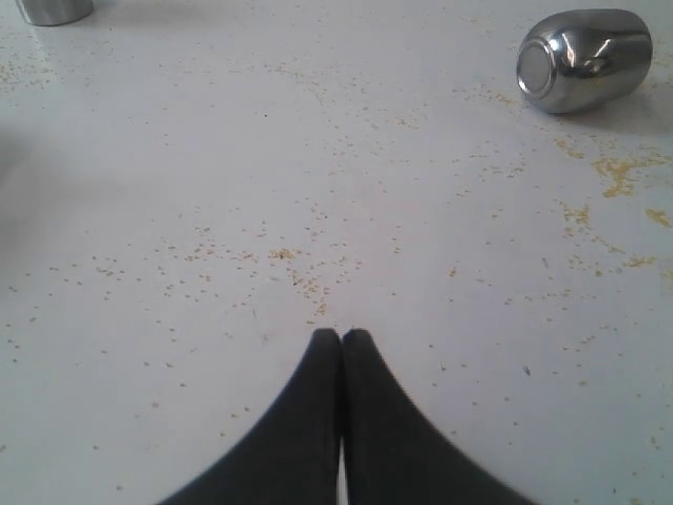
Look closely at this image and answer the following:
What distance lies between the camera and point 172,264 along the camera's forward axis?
11.87 inches

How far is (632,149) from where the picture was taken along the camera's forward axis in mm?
389

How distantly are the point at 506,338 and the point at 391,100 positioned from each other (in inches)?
9.54

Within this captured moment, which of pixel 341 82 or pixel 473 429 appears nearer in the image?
pixel 473 429

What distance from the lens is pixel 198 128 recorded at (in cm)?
40.2

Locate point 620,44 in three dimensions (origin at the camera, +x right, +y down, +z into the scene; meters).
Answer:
(0.208, -0.152, 0.378)

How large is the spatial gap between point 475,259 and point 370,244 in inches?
2.45

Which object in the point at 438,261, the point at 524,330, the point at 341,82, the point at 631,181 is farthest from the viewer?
the point at 341,82

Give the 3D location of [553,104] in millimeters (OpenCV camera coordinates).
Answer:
(166, -113, 397)

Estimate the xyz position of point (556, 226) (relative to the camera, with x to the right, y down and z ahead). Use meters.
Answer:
(0.139, -0.017, 0.329)

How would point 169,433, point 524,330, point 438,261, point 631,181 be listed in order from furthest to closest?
point 631,181 > point 438,261 > point 524,330 > point 169,433

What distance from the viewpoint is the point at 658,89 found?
0.453m

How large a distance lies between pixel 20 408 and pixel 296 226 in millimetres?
170

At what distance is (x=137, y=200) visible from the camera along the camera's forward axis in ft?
1.119

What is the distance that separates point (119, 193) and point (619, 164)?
0.350 m

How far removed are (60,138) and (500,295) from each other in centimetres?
33.3

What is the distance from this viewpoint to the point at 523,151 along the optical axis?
1.264 ft

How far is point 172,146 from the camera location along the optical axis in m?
0.385

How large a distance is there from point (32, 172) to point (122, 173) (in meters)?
0.062

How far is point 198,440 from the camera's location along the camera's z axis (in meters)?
0.230

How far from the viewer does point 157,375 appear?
0.251m

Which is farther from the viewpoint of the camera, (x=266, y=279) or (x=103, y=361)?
(x=266, y=279)

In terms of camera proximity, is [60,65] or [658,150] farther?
[60,65]
